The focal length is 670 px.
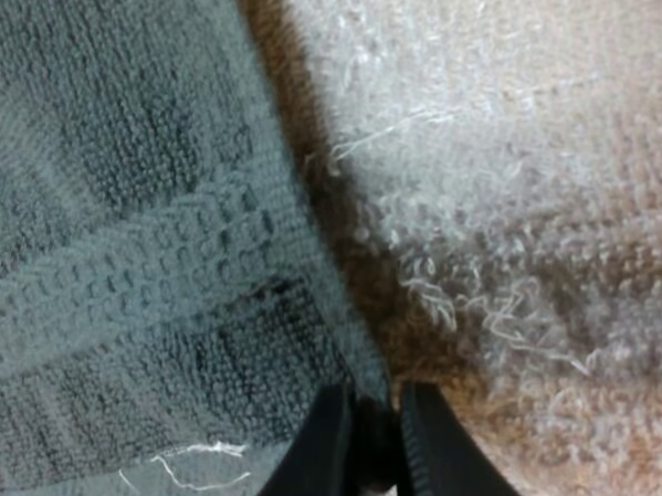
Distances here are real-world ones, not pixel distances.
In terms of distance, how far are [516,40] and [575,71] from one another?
1.1 centimetres

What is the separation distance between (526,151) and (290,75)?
48mm

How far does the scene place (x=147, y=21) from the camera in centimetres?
13.3

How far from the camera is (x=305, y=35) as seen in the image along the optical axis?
0.429ft

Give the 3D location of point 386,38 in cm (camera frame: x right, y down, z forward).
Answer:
(1.0, -3.8, 12.5)

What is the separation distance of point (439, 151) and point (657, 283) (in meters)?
0.045

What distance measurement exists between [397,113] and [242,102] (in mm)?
30

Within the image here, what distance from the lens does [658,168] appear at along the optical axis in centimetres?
11.2

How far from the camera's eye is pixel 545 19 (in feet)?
0.370

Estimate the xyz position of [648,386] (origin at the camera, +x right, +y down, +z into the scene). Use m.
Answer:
(0.058, 0.025, 0.122)

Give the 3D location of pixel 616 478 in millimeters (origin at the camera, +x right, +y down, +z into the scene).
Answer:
(55, 45, 130)

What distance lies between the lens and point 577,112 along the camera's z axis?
0.376 feet

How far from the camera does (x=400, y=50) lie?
0.124 m

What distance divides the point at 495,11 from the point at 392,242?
0.046 m

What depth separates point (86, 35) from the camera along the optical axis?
137mm

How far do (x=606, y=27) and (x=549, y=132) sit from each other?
0.018m

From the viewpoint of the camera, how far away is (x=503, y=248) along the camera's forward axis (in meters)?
0.126

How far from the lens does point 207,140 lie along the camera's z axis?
0.135 m
